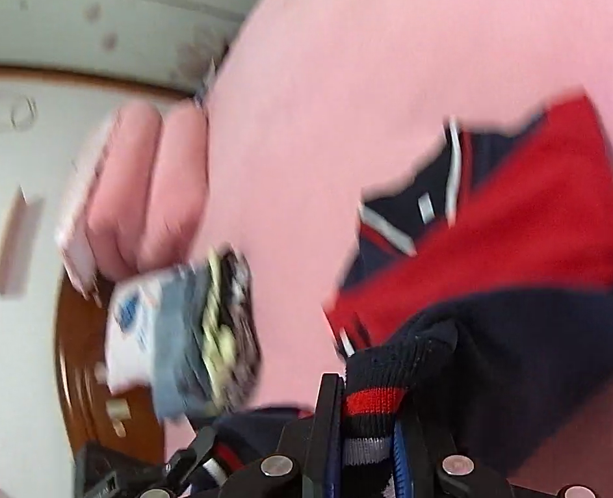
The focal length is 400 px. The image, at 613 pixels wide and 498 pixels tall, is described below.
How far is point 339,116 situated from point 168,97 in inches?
92.55

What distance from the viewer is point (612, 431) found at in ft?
0.54

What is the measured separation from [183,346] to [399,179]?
1.742 ft

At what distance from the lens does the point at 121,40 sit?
2.08 metres

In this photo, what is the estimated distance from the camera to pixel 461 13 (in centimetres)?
35.2

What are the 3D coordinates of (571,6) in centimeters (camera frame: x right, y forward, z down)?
(20.6, 23.2, -21.1)

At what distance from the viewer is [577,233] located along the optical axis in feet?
0.64

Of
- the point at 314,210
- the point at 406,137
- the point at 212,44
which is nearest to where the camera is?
the point at 406,137

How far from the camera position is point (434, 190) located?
1.043ft

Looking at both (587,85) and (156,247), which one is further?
(156,247)

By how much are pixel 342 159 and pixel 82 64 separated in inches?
100.21

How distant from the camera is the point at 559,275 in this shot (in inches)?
7.81

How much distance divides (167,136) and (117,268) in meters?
0.55

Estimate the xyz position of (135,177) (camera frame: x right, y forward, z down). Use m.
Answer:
(-0.645, 1.397, -0.275)

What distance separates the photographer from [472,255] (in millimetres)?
261

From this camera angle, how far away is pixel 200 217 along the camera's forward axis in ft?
4.28

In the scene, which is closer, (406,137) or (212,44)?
(406,137)

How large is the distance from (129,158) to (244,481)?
5.079ft

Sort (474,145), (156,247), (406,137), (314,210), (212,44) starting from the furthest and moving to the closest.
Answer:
(212,44)
(156,247)
(314,210)
(406,137)
(474,145)

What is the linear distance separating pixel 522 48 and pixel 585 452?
31.7 cm

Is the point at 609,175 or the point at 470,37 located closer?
the point at 609,175

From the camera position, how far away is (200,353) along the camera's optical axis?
2.304 feet

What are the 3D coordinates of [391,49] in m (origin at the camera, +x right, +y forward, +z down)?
(0.101, 0.463, -0.259)
